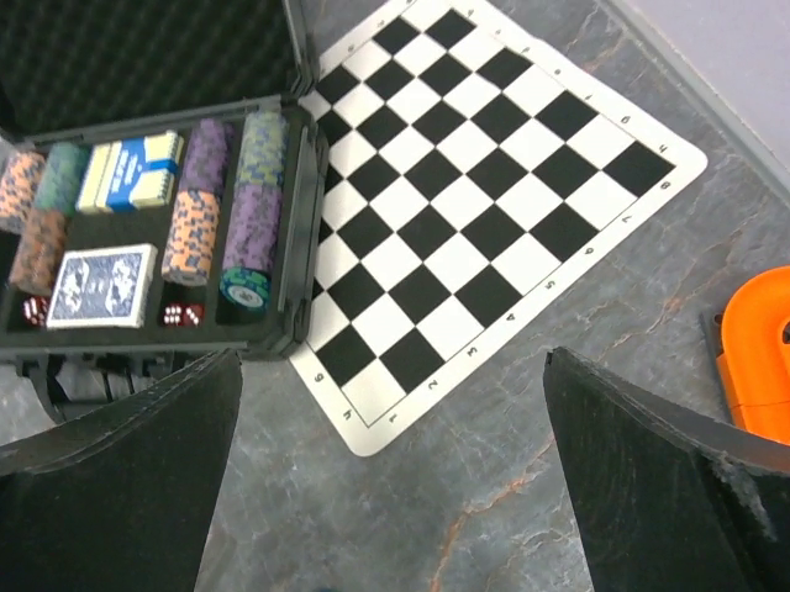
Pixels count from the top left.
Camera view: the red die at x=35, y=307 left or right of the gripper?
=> left
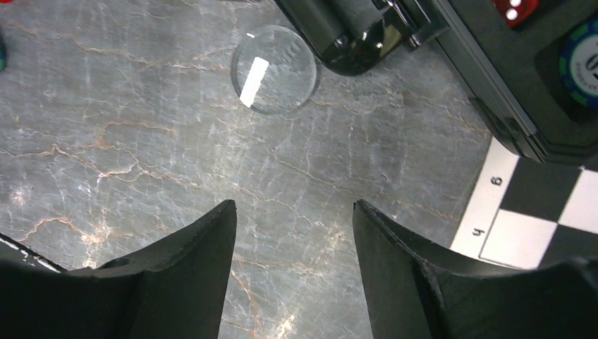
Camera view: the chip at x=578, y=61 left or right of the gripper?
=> right
